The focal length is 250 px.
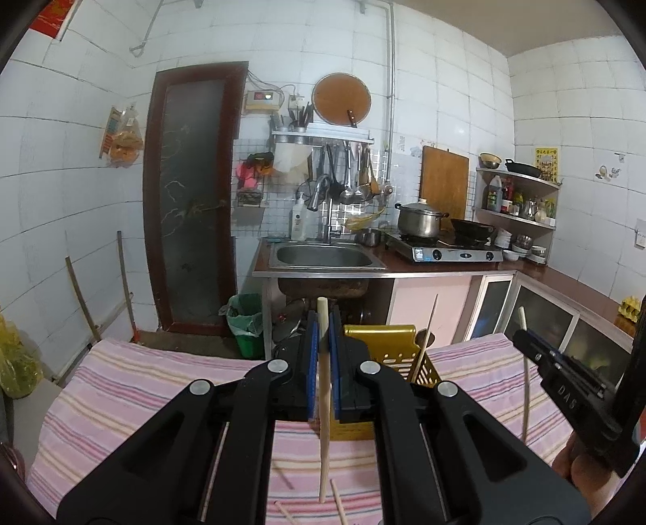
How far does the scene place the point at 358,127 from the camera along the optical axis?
139.1cm

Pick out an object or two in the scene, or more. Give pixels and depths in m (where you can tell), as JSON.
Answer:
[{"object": "pale wooden chopstick", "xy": [324, 424]}, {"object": "pink striped cloth", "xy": [133, 391], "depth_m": 0.296}, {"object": "yellow perforated plastic utensil holder", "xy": [398, 351], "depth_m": 0.338}]

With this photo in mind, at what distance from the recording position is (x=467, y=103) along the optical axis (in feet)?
4.738

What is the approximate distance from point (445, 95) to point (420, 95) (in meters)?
0.242

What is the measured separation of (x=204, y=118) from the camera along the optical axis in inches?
48.63

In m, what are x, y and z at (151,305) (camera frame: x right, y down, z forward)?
(-1.265, 0.361, 1.504)

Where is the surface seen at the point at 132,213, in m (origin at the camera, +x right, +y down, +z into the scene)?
(-1.281, -0.293, 1.299)

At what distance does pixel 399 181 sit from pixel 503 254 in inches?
37.12

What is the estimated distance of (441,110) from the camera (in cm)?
143.6

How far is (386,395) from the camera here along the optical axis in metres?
0.060

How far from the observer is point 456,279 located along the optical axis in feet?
3.990

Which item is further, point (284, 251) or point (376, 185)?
point (376, 185)

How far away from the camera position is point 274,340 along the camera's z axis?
52.77 inches

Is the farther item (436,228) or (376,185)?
(376,185)

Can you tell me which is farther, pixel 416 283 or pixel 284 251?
pixel 284 251

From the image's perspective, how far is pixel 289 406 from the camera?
0.060 m

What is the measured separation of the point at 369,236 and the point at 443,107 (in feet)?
3.765

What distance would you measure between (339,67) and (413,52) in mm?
623
